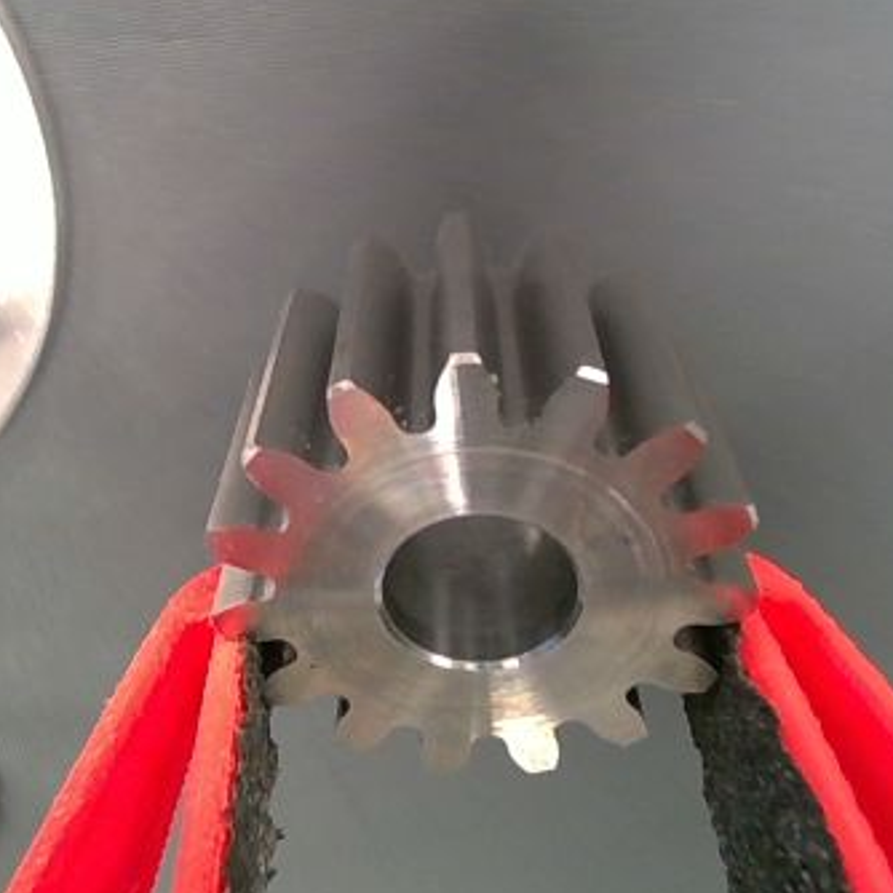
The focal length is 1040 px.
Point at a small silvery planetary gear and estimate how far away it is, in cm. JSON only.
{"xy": [477, 517], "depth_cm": 8.3}
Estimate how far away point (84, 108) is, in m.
0.16
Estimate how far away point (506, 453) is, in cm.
7.3
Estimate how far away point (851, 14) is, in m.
0.15
